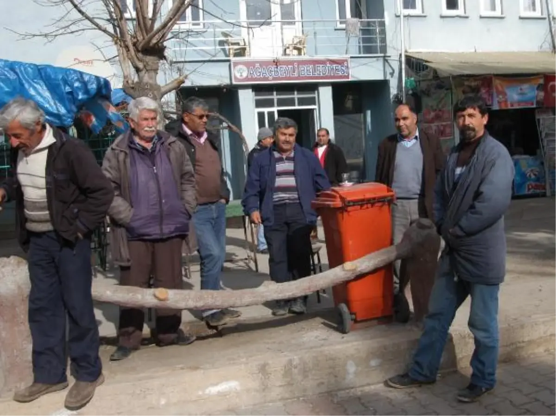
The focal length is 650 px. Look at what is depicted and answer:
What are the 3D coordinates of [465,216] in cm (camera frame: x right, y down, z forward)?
(114, 5, 394)

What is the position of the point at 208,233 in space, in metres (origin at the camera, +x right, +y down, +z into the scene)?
(-0.58, 0.21, 5.44)

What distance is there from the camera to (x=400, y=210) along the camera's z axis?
549 cm

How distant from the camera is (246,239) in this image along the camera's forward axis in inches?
343

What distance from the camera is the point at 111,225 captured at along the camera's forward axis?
4.59 metres

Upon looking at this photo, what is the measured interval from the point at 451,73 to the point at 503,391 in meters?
10.6

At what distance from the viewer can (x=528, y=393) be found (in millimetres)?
4293

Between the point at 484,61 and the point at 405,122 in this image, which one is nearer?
the point at 405,122

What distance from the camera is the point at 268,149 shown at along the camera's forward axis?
5789 mm

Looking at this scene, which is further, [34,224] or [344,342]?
[344,342]

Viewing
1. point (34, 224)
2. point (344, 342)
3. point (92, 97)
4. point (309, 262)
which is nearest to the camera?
point (34, 224)

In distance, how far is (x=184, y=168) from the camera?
4820mm

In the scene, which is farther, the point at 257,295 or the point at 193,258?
the point at 193,258

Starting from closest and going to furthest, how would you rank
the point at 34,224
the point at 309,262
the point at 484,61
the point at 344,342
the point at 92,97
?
the point at 34,224 < the point at 344,342 < the point at 309,262 < the point at 92,97 < the point at 484,61

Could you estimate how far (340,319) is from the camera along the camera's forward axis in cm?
504

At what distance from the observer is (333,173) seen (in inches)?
360

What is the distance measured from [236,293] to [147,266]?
0.68 metres

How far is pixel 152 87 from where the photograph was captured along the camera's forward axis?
23.1 feet

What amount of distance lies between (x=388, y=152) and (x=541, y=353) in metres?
2.03

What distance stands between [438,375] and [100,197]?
266 centimetres

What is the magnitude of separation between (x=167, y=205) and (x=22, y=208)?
3.26 feet

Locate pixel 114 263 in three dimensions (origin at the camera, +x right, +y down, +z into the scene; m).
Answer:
(-1.18, 0.40, 4.69)

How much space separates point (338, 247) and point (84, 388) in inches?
83.4
